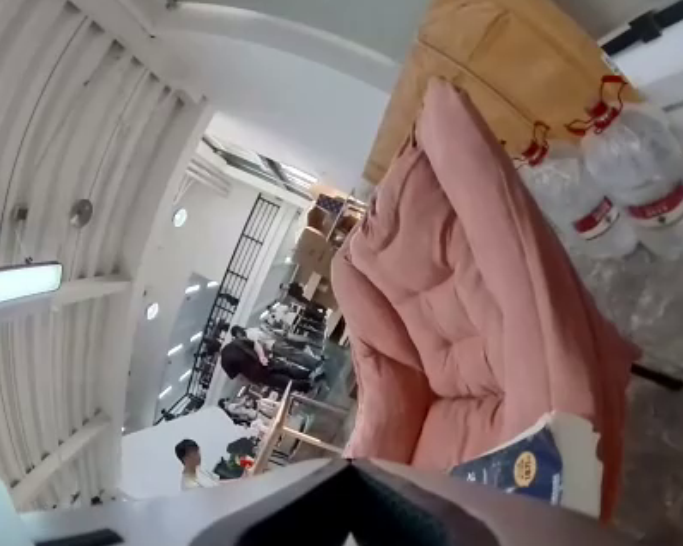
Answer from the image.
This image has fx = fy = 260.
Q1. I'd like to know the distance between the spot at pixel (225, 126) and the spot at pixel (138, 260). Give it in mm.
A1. 1627 mm

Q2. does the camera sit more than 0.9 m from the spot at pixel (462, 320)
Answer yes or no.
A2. no

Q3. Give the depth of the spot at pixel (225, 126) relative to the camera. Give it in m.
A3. 2.603 m

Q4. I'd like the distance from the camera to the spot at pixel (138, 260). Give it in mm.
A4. 2083 mm

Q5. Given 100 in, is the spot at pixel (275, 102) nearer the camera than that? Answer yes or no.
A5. yes

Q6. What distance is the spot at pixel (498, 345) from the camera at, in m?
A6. 0.378 m

